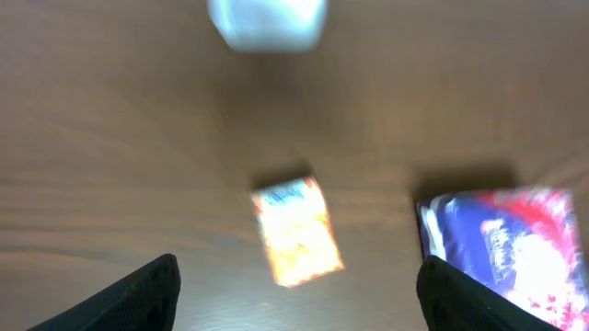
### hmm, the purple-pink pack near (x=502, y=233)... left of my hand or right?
Right

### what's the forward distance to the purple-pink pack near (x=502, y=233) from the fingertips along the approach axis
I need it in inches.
5.2 inches

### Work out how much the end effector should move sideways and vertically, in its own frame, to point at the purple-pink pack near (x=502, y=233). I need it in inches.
6.9 inches right / 3.6 inches down

